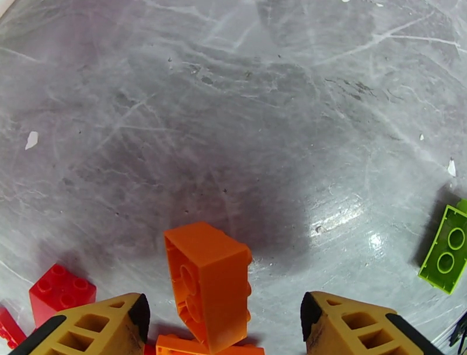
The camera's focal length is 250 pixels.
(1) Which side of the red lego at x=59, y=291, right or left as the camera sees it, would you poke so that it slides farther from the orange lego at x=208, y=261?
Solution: Right
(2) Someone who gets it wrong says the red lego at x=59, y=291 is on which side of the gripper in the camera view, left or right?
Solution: Right
